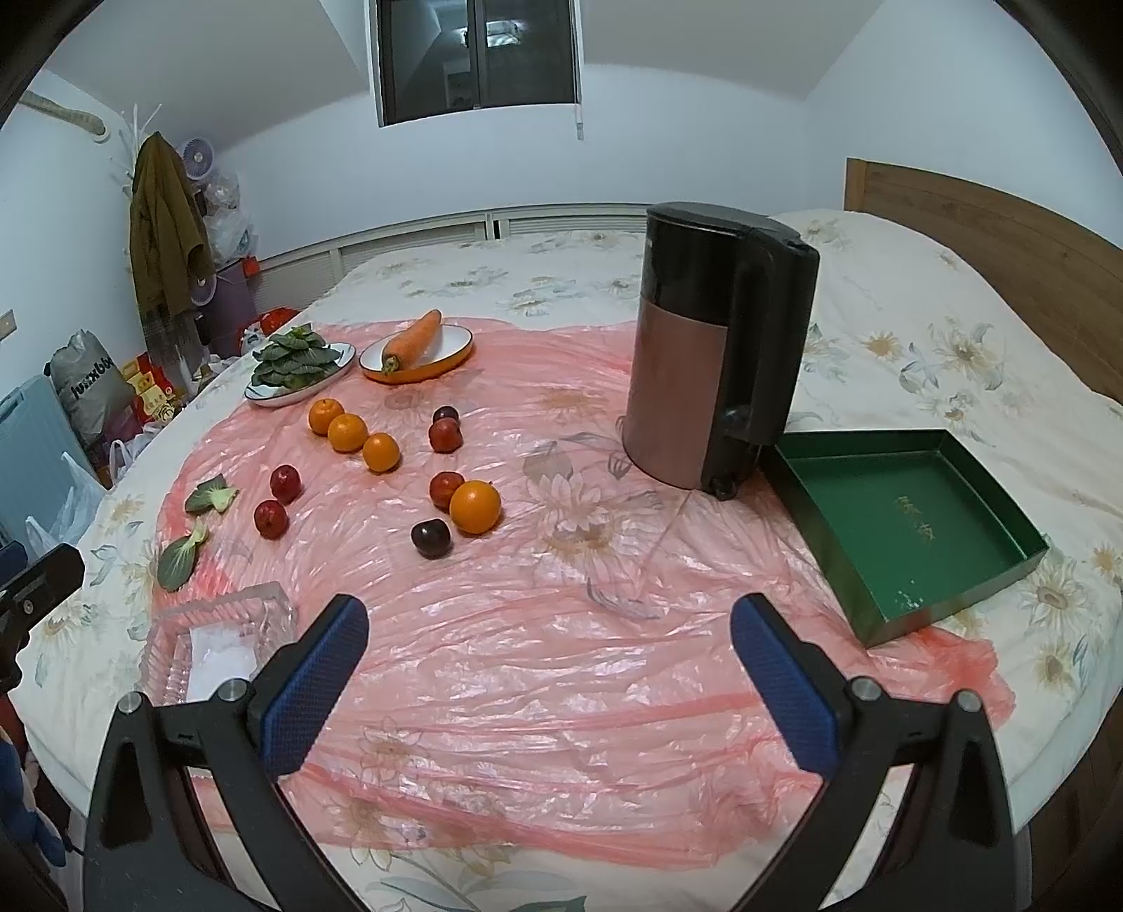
### To make the large orange at (474, 508)'s bounding box enclose the red fruit at (271, 518) as well, do you extend it on the left or right side?
Left

### Putting the red fruit at (271, 518) into the spot the large orange at (474, 508) currently occupies means moving it which way in the image, left or right?
Right

